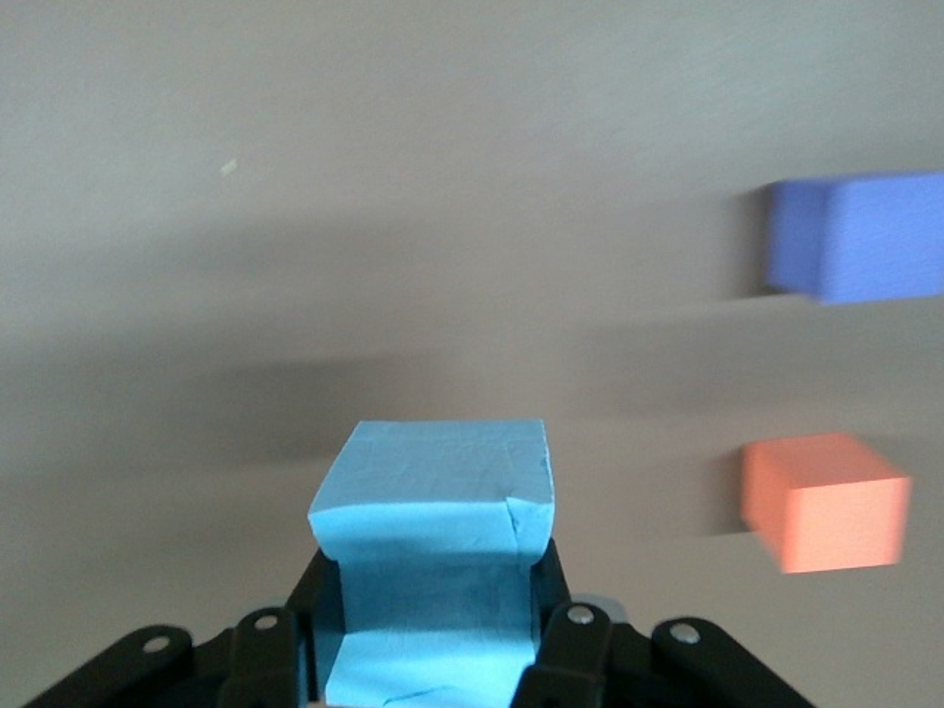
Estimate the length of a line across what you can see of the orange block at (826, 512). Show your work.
Real size ≈ 8.3 cm
Endpoints: (820, 435), (832, 570)
Size in the image = √((832 - 820)² + (570 - 435)²) = 136 px
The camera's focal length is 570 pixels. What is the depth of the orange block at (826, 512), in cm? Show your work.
Depth = focal length × real size / size in the image = 570 × 8.3 / 136 = 34.8 cm
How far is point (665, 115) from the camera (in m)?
0.310
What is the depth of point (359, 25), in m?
0.296
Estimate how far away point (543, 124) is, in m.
0.312
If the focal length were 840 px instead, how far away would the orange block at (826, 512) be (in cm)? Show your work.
Depth = focal length × real size / size in the image = 840 × 8.3 / 136 = 51.3 cm
